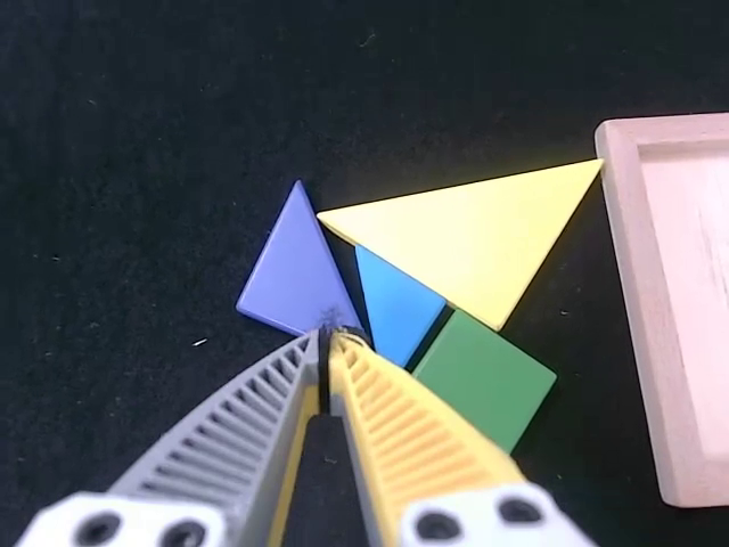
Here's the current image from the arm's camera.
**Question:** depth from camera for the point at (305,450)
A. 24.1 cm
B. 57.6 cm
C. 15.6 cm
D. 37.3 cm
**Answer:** C.

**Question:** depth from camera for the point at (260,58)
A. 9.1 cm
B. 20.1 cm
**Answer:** B.

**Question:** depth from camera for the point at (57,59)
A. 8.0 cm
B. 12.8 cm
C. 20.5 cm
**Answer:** C.

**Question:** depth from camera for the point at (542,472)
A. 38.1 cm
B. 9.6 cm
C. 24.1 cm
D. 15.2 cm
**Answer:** D.

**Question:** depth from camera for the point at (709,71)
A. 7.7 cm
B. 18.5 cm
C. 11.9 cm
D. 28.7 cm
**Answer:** B.

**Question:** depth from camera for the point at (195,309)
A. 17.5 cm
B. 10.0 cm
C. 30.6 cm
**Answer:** A.

